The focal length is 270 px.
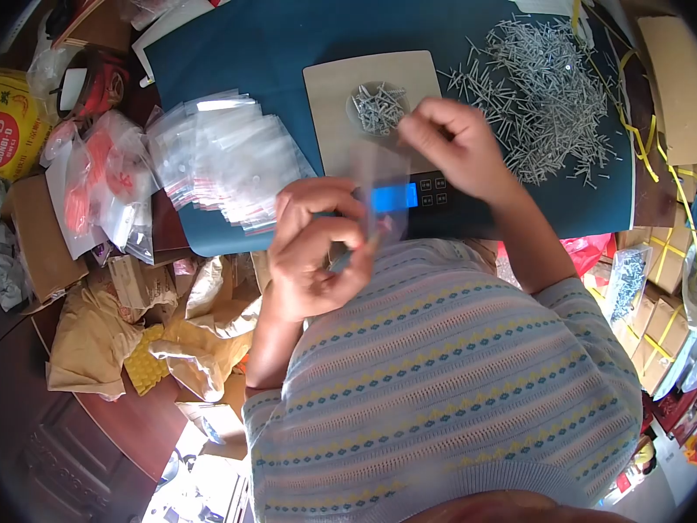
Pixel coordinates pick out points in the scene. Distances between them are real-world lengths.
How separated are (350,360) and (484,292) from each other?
120 millimetres

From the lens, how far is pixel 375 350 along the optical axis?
7.82 inches

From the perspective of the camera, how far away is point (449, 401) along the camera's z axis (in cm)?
15.8

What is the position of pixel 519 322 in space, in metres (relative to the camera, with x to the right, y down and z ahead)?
(0.133, 0.048, 0.174)

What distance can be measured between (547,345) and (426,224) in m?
0.28

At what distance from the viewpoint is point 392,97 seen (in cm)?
25.5

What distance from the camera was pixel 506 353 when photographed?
0.16 m

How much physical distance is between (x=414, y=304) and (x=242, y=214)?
0.885 ft

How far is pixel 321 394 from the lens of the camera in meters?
0.19

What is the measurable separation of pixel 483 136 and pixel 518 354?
0.555 ft

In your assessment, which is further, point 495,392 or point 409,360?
point 409,360

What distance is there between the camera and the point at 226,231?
370 millimetres

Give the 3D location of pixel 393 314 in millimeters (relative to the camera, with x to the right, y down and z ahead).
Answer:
(36, 43, 210)

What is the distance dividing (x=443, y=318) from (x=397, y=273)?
0.276ft

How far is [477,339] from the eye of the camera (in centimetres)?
17.5

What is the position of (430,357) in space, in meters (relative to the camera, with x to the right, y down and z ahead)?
(0.060, 0.070, 0.180)

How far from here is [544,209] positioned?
0.38m

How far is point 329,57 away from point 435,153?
0.723 feet

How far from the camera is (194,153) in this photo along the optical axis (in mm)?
318
